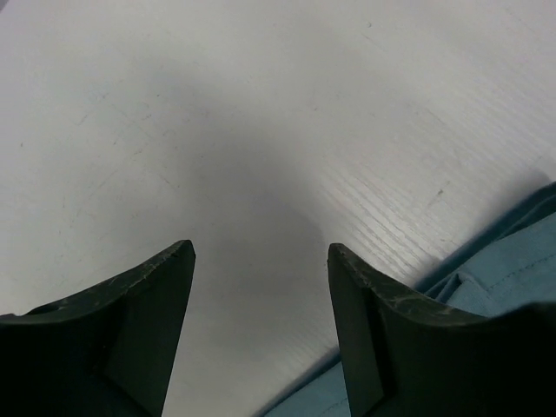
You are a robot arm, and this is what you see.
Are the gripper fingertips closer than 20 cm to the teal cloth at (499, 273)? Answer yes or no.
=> Yes.
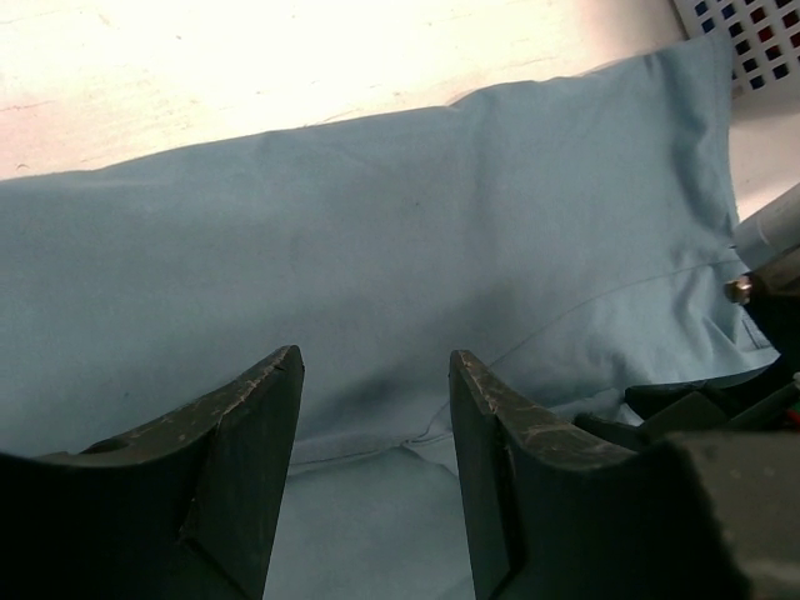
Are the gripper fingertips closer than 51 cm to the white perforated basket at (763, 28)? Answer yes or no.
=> Yes.
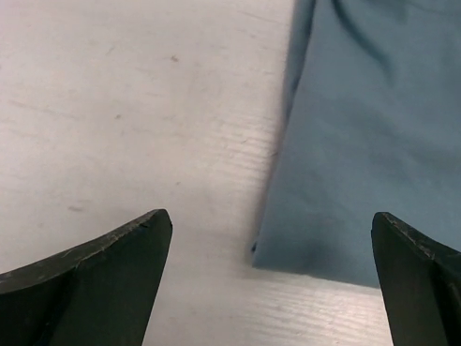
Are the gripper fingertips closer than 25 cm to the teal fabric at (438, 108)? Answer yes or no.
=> Yes.
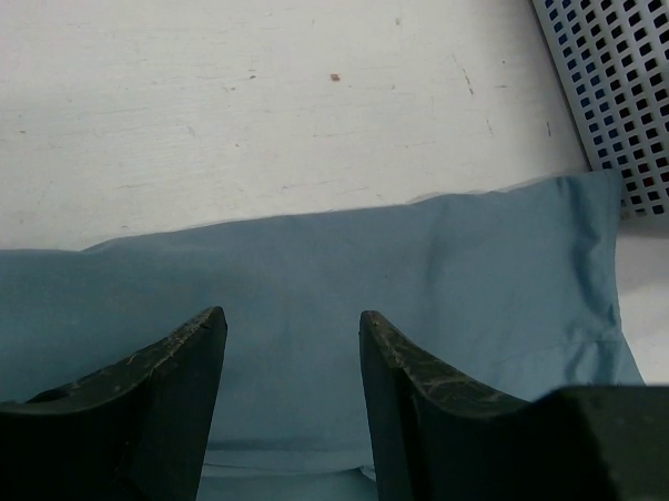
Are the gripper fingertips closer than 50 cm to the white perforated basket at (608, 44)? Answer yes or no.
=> Yes.
